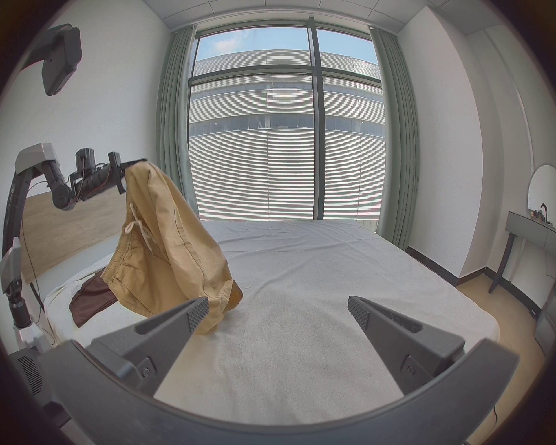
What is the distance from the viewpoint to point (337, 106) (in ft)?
4.058

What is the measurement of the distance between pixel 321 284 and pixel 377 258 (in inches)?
15.62

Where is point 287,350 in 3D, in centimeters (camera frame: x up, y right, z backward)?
(-30.5, 2.3, -29.3)

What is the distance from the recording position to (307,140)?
1.411 metres

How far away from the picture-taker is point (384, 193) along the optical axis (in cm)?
135.4

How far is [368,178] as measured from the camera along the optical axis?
1.408 metres

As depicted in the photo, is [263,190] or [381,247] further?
[263,190]

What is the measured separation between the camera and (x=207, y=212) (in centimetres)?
155.4

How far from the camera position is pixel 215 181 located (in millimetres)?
1474

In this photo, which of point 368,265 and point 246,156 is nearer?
point 368,265

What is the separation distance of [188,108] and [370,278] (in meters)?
2.137

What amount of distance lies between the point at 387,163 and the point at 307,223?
106.1cm

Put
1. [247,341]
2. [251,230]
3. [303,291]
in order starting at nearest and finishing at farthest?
[247,341] → [303,291] → [251,230]

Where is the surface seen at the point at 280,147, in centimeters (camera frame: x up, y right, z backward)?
(76.8, 2.2, -141.8)

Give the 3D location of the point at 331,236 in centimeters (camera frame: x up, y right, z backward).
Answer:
(-9.6, 37.0, -100.8)

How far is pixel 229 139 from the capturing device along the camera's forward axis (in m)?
1.374

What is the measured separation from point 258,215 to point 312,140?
0.973 metres

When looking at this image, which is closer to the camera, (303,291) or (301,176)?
(303,291)

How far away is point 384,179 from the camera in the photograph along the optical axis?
133.8 centimetres

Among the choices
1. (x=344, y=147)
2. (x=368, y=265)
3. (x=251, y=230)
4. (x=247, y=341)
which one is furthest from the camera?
(x=344, y=147)

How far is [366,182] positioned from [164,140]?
2123mm

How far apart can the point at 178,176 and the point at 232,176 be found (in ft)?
1.836

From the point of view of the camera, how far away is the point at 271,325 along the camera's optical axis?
369mm
